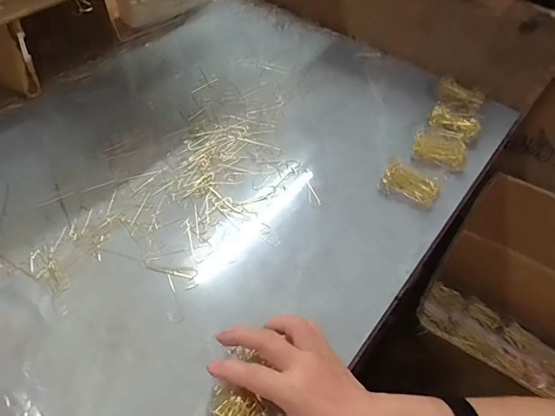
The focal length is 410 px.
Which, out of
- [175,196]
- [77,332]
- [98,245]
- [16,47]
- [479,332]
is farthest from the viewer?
[479,332]

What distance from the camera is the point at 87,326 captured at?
39.8 cm

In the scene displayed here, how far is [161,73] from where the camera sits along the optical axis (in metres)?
0.741

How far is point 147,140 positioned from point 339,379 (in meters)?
0.414

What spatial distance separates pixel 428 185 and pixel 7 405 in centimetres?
51.6

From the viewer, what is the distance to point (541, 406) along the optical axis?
0.339 metres

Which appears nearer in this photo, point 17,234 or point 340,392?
point 340,392

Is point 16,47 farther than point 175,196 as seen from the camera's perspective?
Yes

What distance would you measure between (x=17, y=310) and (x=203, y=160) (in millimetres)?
279

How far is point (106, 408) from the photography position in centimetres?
35.3

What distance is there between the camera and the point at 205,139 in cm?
58.0

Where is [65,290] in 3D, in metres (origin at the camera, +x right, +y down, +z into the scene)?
(-0.225, 0.088, 0.423)

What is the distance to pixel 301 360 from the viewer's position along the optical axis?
0.331 metres

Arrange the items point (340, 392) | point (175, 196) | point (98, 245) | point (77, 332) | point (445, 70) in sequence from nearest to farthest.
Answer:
point (340, 392)
point (77, 332)
point (98, 245)
point (175, 196)
point (445, 70)

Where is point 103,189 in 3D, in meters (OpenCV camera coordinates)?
(-0.221, -0.023, 0.515)

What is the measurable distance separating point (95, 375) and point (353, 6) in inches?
29.54

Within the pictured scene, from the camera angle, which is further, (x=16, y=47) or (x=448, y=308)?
(x=448, y=308)

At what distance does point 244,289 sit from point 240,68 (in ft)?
1.404

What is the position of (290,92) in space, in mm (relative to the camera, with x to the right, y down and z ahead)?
(21, -186, 666)

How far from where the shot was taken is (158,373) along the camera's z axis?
1.231 ft

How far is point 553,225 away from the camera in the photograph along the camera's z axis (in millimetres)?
674

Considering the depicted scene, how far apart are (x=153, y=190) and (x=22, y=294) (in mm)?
185

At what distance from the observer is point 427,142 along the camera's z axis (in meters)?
0.592
